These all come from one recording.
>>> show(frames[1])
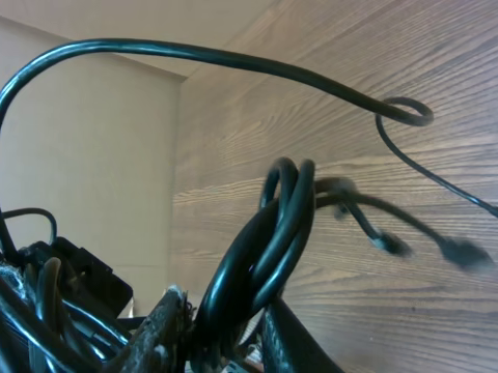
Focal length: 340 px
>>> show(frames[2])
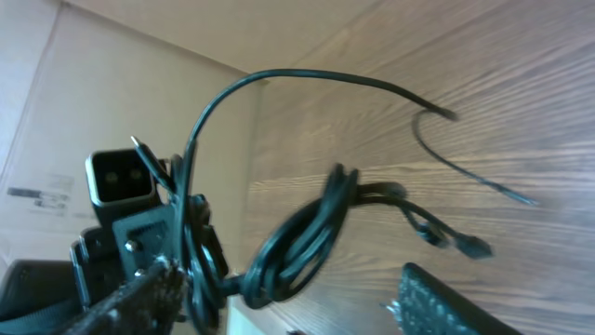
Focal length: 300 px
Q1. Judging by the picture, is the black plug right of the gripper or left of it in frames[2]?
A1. Right

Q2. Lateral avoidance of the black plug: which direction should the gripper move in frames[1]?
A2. Left

